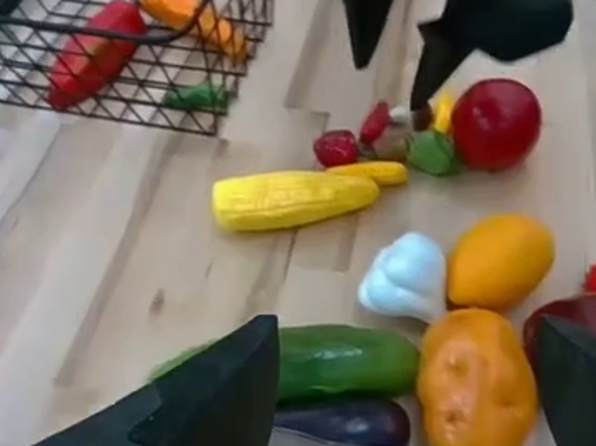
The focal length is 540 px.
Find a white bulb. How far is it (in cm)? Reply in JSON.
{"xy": [403, 273], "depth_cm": 32.4}
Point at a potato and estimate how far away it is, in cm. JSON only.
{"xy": [476, 375], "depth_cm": 28.4}
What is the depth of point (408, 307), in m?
0.332
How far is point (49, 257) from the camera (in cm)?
39.7
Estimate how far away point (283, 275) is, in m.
0.385
